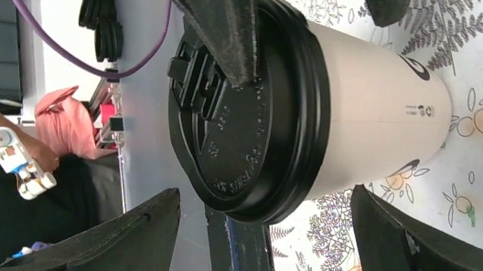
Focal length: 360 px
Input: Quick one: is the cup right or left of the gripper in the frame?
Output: Right.
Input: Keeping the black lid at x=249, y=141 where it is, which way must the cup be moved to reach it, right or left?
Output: Left.
